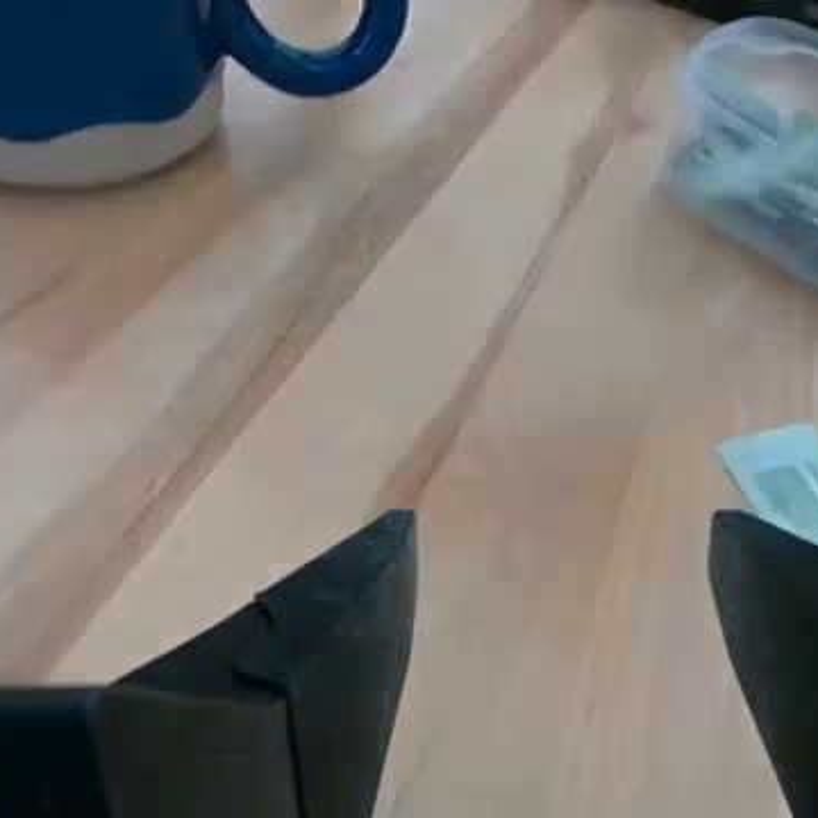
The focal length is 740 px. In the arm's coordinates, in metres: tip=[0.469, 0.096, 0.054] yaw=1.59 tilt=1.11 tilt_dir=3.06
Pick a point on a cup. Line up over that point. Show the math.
Cup: pixel (44, 92)
Spot straight below the gripper: (486, 691)
Gap right in the picture ≈ -0.128 m
Gap up in the picture ≈ 0.134 m
Picture right, in the arm's axes = (cos(yaw), sin(yaw)) = (cos(1.59), sin(1.59)) = (-0.019, 1.000)
Picture up, in the arm's axes = (-sin(yaw), cos(yaw)) = (-1.000, -0.019)
Move = gap right × picture right + gap up × picture up = -0.128 × (-0.019, 1.000) + 0.134 × (-1.000, -0.019) = (-0.132, -0.131) m
New position = tip + move = (0.469, 0.096) + (-0.132, -0.131) = (0.337, -0.035) m
Distance to move = √((-0.132)² + (-0.131)²) = 0.186 m
Already lined up (within 0.02 m)? 0.186 ≥ 0.02, so no
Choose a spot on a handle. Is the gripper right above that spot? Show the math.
Handle: pixel (301, 71)
Spot straight below the gripper: (486, 691)
Gap right in the picture ≈ -0.070 m
Gap up in the picture ≈ 0.186 m
Picture right, in the arm's axes = (cos(yaw), sin(yaw)) = (cos(1.59), sin(1.59)) = (-0.019, 1.000)
Picture up, in the arm's axes = (-sin(yaw), cos(yaw)) = (-1.000, -0.019)
Move = gap right × picture right + gap up × picture up = -0.070 × (-0.019, 1.000) + 0.186 × (-1.000, -0.019) = (-0.185, -0.074) m
New position = tip + move = (0.469, 0.096) + (-0.185, -0.074) = (0.284, 0.022) m
Distance to move = √((-0.185)² + (-0.074)²) = 0.199 m
Lined up (within 0.02 m)? 0.199 ≥ 0.02, so no
